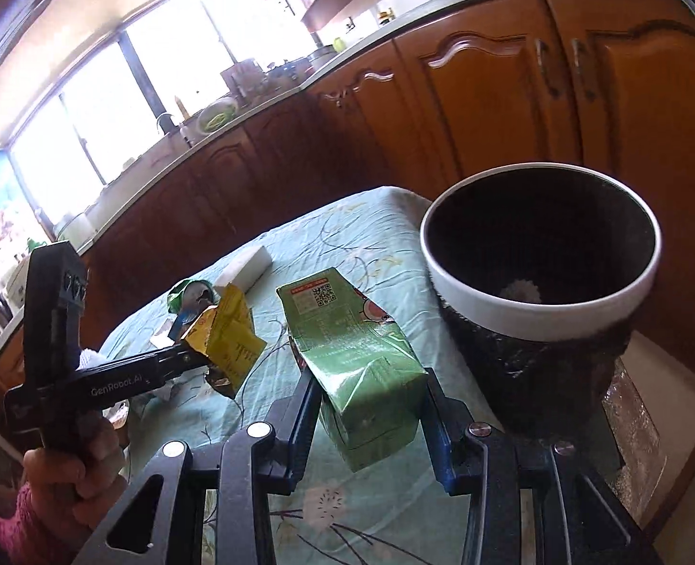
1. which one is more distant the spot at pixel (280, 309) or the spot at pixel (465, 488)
spot at pixel (280, 309)
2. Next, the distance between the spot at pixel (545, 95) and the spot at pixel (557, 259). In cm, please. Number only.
33.9
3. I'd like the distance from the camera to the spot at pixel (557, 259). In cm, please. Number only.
27.1
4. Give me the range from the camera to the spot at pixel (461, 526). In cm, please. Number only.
9.2
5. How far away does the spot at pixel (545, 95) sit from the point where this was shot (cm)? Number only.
35.5
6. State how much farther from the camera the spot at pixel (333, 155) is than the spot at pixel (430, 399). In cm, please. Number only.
143.6
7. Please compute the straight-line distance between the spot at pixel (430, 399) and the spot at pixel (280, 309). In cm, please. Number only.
22.3
